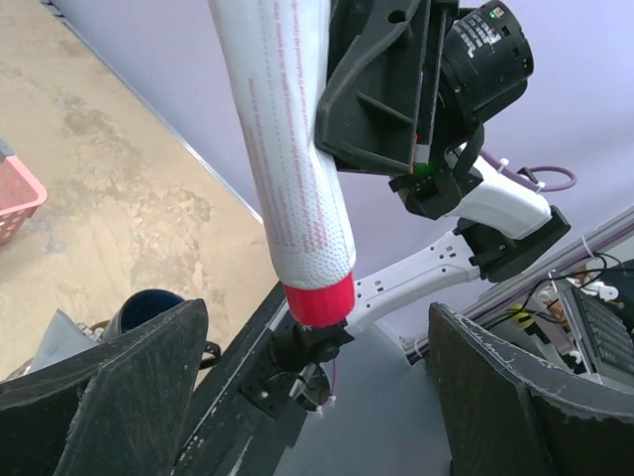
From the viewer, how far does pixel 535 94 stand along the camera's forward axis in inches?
25.98

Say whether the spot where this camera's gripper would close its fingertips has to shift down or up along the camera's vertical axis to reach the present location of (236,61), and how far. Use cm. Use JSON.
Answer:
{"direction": "up", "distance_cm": 7.2}

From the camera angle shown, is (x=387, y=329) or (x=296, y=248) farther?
(x=387, y=329)

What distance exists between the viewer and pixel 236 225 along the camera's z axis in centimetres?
79.6

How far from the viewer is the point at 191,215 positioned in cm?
73.2

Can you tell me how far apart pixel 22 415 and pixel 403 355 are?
0.90 m

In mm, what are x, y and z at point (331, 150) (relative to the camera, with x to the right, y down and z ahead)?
(5, -29, 142)

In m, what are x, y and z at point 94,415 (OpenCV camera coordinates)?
(-0.041, 0.033, 0.081)

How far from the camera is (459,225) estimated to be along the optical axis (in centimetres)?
54.7

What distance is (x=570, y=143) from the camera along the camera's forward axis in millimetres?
674

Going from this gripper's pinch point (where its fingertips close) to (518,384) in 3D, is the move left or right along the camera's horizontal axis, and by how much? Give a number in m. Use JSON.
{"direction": "right", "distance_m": 0.037}

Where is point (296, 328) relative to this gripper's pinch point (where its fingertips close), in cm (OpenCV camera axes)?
(-2.9, 10.5, 46.9)

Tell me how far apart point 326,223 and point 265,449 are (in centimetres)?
50.8

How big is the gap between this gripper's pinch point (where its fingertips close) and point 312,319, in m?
0.01

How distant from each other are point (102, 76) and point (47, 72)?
0.10 m

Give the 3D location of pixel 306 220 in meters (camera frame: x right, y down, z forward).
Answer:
(-0.003, -0.005, 0.136)

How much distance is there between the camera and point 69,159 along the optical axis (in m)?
0.63

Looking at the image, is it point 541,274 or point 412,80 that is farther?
point 541,274

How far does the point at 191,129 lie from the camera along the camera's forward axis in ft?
2.90

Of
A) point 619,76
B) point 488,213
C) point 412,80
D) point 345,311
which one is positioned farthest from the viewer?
point 619,76

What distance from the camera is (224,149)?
87.9 centimetres

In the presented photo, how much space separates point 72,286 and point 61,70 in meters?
0.42

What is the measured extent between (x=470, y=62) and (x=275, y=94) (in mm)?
187

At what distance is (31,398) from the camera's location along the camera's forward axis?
0.07m

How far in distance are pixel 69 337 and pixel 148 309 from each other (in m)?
0.17

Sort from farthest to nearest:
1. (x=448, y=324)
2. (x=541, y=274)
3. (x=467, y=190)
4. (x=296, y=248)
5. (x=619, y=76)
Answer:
1. (x=541, y=274)
2. (x=619, y=76)
3. (x=467, y=190)
4. (x=296, y=248)
5. (x=448, y=324)

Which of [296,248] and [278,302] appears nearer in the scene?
[296,248]
